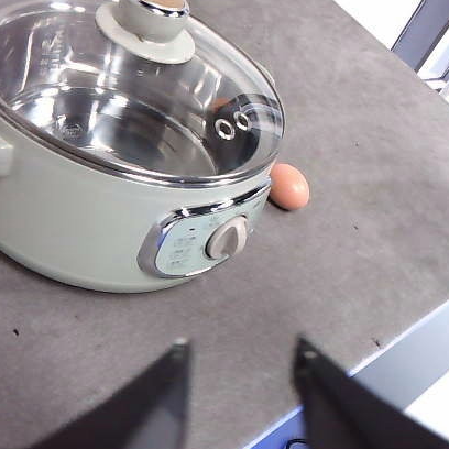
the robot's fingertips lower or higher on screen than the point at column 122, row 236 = lower
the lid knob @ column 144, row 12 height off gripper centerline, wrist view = up: 10.5 centimeters
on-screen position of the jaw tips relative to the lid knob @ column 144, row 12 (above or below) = below
